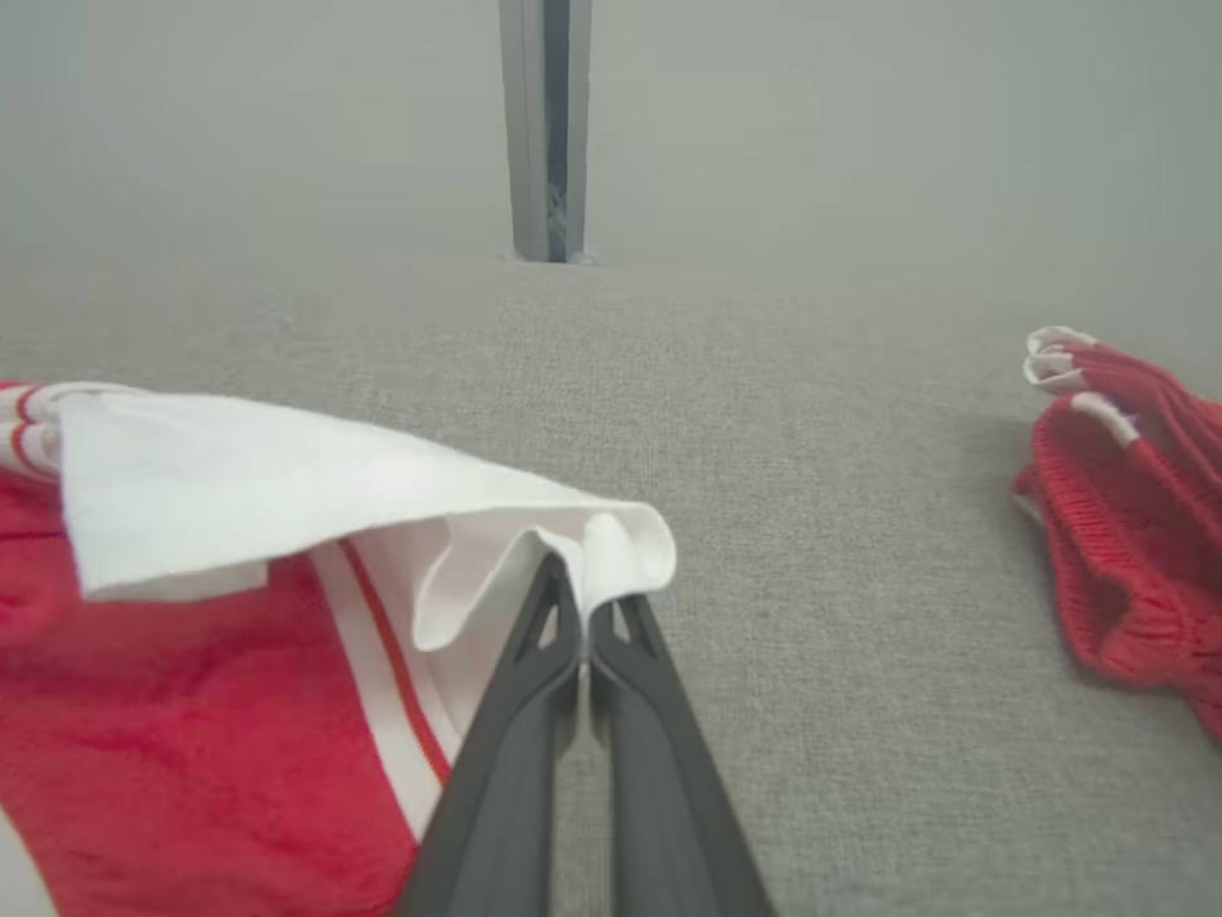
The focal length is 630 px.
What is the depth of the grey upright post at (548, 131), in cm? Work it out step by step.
True size ≈ 7.2 cm
Opposite edges: (507, 131), (587, 131)
Apparent size = 587 − 507 = 80 px
Distance from the camera = focal length × true size ÷ apparent size = 630 × 7.2 ÷ 80 = 56.7 cm
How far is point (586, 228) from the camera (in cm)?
62.9
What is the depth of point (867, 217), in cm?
59.0
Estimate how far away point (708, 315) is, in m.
0.31
